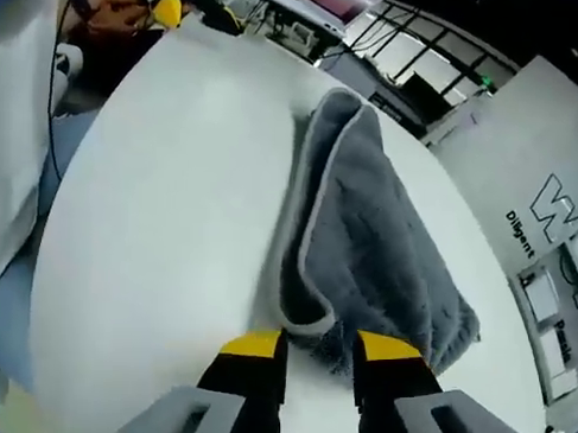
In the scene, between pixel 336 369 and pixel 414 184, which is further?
pixel 414 184

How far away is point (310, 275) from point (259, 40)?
0.591 m

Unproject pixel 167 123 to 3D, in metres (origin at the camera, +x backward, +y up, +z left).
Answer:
(-0.190, 0.079, 0.106)

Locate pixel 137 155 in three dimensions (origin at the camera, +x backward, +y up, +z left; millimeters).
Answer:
(-155, 43, 111)

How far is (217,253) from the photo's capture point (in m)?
0.153

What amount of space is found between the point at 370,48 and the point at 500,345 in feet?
19.337

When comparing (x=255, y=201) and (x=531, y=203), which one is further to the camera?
(x=531, y=203)

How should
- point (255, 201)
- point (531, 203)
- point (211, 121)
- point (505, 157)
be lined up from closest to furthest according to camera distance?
point (255, 201), point (211, 121), point (531, 203), point (505, 157)

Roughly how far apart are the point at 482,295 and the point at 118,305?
595mm

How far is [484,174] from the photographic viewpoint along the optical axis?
205.7 centimetres

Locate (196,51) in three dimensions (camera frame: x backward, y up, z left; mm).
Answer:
(-302, 247, 146)

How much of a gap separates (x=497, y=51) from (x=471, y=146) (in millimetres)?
2069

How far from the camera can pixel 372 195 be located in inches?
9.12

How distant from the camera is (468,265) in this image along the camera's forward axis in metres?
0.436

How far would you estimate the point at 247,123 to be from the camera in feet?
0.846

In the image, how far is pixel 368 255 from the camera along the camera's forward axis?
0.193 meters

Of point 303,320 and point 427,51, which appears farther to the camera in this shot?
point 427,51

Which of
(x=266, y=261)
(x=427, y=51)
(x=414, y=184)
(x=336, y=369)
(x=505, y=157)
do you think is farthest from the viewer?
(x=427, y=51)

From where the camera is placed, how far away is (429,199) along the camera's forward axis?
1.651 feet

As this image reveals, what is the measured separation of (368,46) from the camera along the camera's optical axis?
176.64 inches

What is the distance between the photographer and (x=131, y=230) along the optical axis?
12.6 centimetres

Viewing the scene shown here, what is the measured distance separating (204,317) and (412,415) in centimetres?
11.1

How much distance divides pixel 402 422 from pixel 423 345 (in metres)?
0.126
